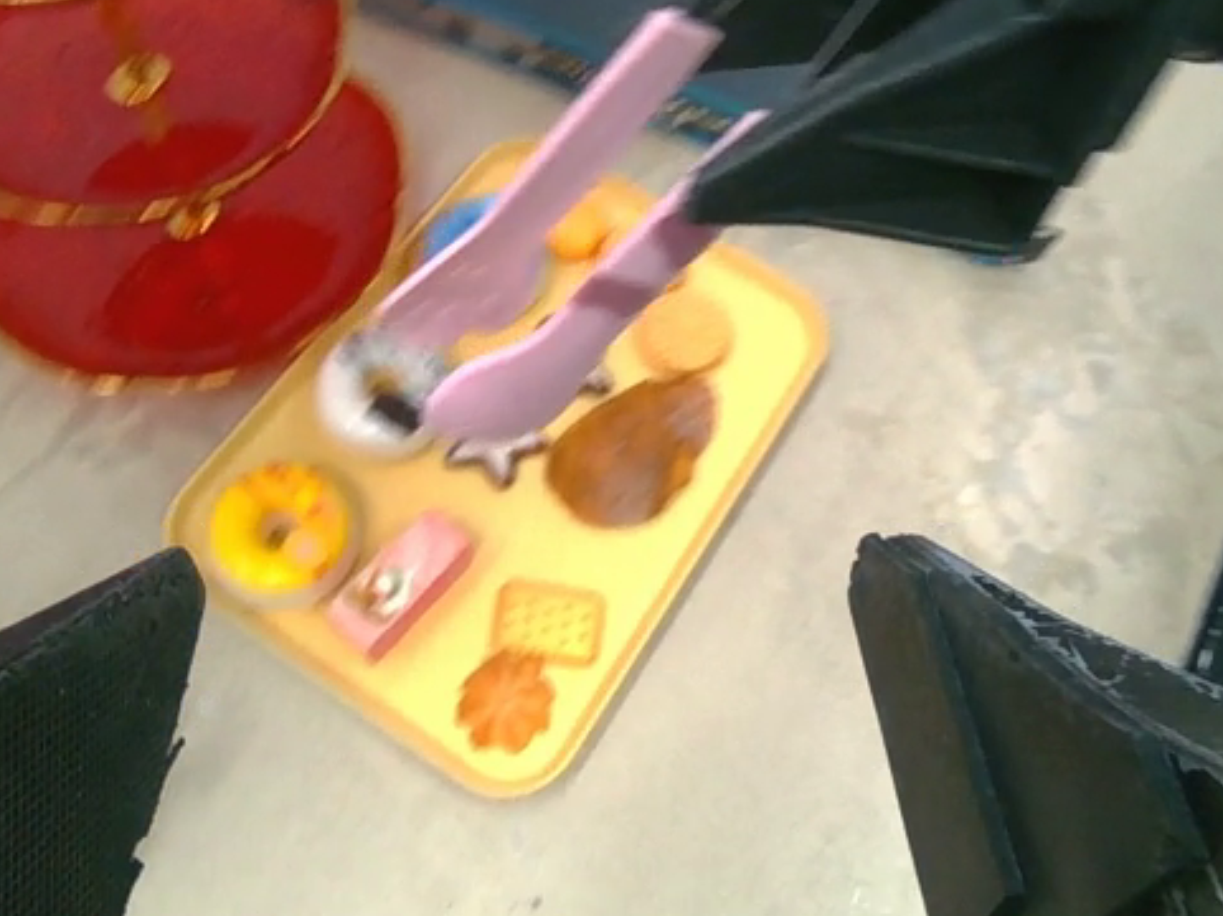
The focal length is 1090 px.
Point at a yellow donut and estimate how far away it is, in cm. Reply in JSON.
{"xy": [282, 516], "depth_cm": 49.3}
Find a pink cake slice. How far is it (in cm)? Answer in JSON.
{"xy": [394, 587], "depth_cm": 47.0}
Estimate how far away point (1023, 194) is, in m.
0.238
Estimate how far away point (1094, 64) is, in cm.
21.4
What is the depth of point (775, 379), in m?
0.581
